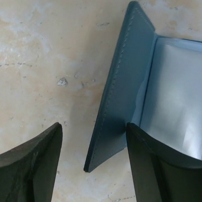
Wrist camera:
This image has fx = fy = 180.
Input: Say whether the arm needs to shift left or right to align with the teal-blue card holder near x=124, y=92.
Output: right
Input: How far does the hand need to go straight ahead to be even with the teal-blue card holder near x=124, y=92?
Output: 0.7 cm
